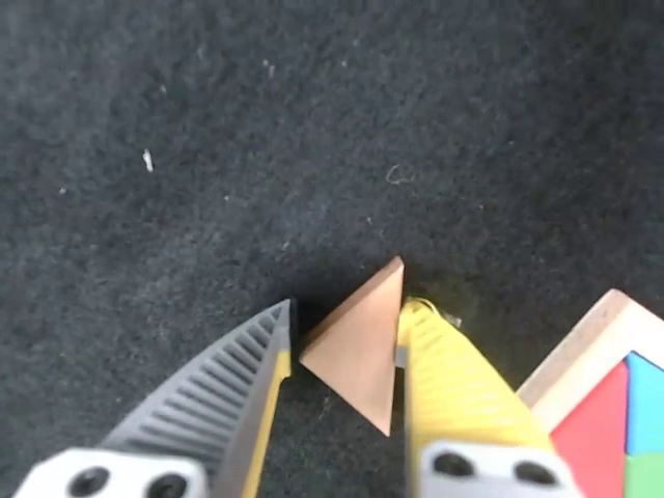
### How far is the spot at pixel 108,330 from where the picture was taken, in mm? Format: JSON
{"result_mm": 117}

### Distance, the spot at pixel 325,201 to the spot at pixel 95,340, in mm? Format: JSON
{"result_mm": 67}

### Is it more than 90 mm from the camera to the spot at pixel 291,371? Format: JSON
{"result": true}

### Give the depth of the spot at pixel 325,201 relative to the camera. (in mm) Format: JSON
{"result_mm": 108}

